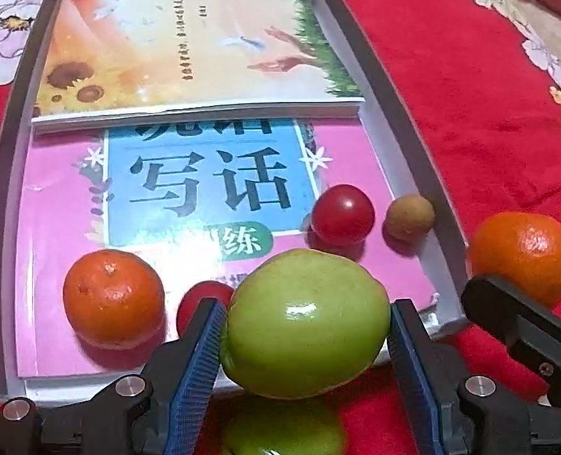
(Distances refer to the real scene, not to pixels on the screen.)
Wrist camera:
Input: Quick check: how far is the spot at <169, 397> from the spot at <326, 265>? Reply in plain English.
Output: They're about 5.4 centimeters apart.
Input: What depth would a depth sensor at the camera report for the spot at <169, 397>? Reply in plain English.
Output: Looks like 7.9 centimeters.
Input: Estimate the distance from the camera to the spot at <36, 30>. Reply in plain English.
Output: Around 19.9 centimeters.
